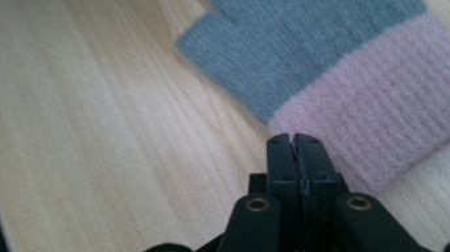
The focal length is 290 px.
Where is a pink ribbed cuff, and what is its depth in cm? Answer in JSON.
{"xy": [408, 91], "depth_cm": 11.0}
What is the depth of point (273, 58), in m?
0.129
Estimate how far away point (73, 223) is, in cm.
13.8
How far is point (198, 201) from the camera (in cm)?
13.0
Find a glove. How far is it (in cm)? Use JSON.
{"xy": [330, 52], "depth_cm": 12.3}
